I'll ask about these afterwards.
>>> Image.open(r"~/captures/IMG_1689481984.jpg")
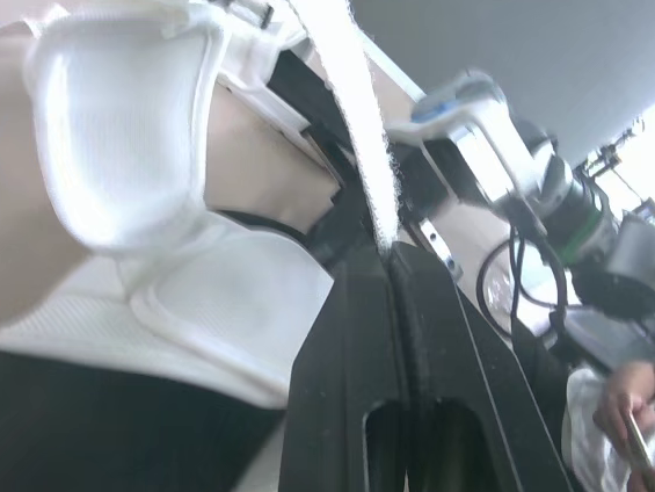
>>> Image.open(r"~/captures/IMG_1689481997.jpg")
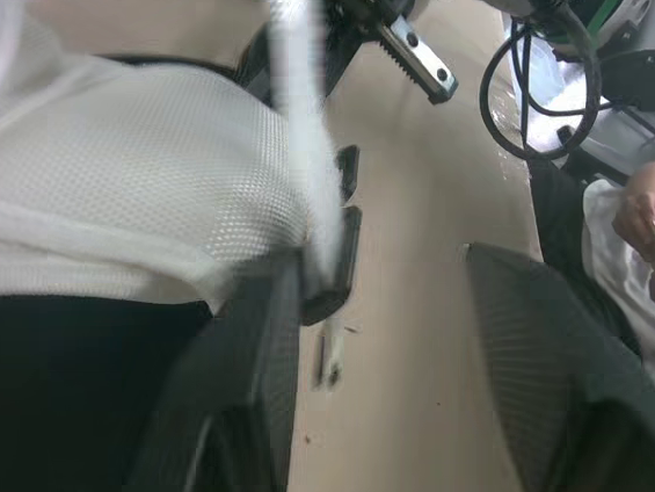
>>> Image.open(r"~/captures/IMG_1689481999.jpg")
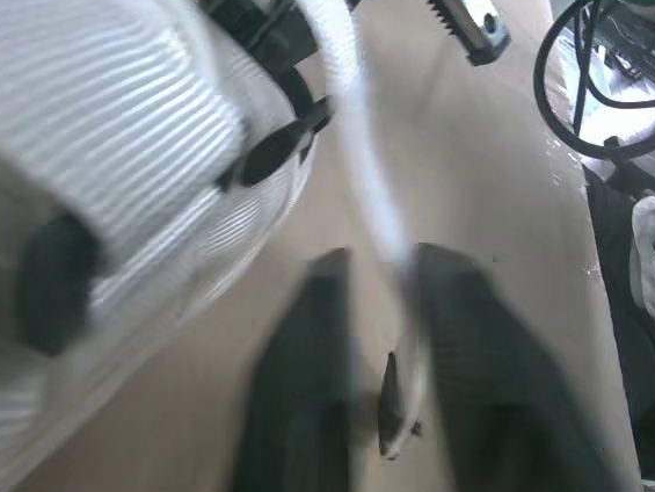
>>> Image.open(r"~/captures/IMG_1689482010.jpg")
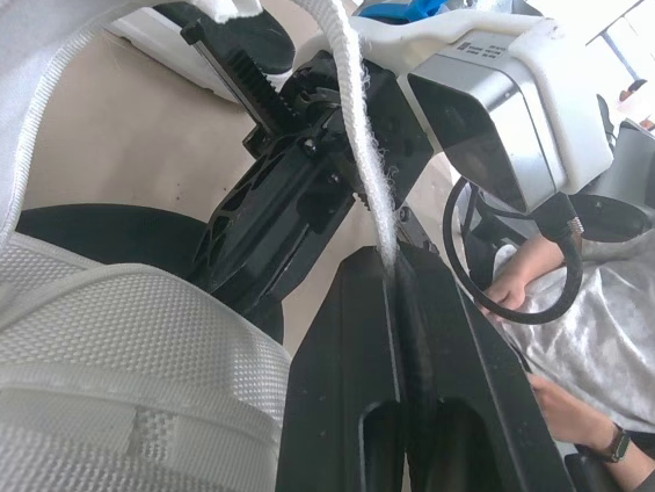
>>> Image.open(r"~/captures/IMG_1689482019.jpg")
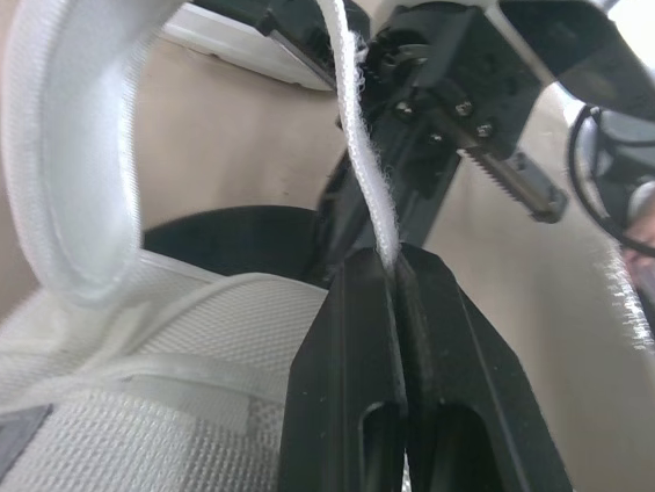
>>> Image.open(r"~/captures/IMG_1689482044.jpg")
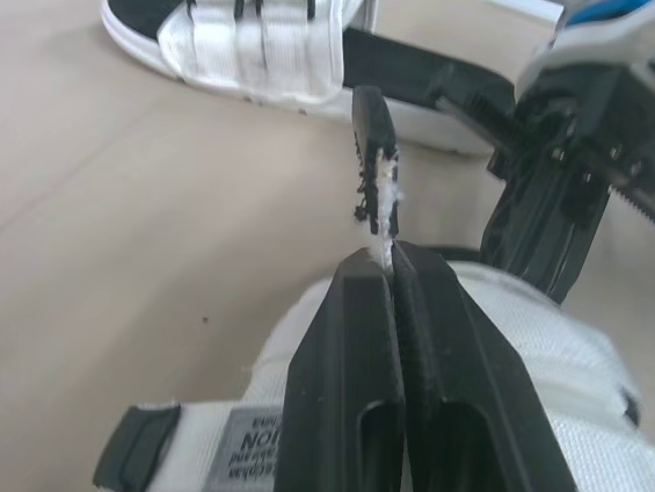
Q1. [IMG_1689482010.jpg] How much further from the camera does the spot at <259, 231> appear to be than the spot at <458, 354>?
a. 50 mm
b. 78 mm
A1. b

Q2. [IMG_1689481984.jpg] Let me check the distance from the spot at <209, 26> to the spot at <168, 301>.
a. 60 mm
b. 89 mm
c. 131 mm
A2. b

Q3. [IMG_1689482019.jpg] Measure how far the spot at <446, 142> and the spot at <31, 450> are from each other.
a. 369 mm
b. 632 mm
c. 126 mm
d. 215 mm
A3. c

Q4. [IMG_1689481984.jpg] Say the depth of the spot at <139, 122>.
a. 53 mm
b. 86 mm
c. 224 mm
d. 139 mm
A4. d

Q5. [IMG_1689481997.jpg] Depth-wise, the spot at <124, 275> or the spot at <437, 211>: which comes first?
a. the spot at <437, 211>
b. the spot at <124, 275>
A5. b

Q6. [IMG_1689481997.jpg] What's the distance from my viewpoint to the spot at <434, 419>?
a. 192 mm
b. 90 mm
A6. a

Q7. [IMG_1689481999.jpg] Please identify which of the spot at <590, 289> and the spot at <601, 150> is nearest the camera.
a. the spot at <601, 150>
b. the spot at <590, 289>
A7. a

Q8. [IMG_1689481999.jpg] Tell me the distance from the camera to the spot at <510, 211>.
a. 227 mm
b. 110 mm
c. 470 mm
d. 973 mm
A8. a

